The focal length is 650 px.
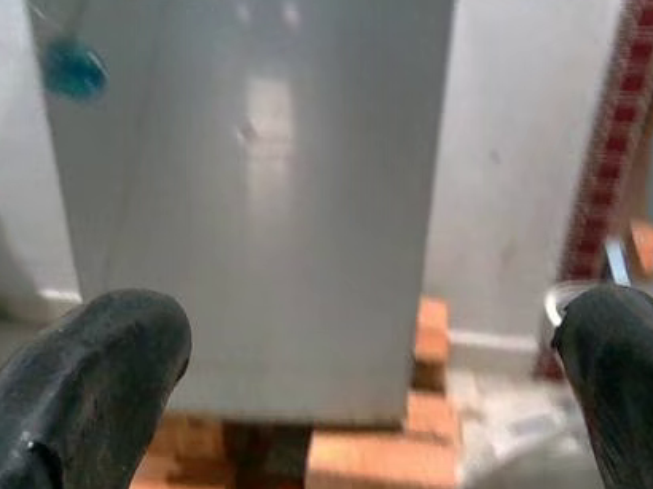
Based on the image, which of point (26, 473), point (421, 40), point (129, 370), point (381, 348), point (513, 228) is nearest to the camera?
point (26, 473)

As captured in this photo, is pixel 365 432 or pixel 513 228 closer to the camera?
pixel 365 432

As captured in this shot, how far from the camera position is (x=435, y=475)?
0.834 m

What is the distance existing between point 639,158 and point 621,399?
44.18 inches

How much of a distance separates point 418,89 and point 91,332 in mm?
640

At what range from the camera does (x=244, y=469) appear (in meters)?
1.018

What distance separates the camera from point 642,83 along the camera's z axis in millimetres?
1025

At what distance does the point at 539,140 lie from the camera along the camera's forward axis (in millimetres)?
1095

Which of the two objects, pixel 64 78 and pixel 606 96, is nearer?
pixel 64 78

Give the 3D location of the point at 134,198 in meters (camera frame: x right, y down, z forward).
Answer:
(-0.222, -0.053, 0.737)

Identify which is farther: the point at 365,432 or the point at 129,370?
the point at 365,432

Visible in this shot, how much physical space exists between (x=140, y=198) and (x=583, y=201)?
2.494 ft

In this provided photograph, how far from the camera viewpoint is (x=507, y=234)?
117.4 centimetres

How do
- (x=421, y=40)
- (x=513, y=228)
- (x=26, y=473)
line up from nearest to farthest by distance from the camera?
(x=26, y=473) → (x=421, y=40) → (x=513, y=228)

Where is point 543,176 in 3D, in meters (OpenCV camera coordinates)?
(0.376, -0.117, 1.119)

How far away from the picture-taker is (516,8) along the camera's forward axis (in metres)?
1.011

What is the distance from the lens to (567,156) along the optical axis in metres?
1.102

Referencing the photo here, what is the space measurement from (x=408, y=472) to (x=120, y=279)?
45.3 centimetres

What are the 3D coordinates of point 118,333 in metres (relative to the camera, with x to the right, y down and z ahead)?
(-0.026, 0.011, 0.079)

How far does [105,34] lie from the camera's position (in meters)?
0.649

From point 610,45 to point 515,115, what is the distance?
17.2cm

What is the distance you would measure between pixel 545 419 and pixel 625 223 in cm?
38.0

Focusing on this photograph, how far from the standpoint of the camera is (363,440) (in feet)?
2.902
